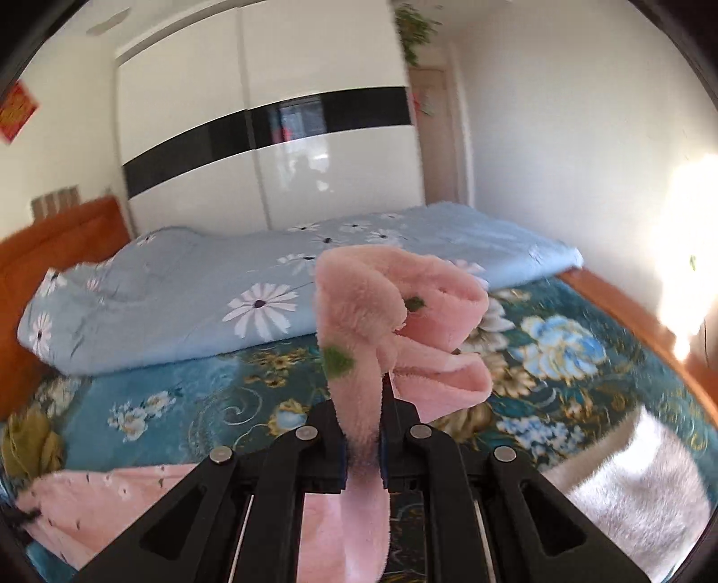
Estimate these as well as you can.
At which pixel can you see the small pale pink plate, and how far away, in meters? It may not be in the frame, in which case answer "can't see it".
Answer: can't see it
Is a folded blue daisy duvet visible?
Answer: Yes
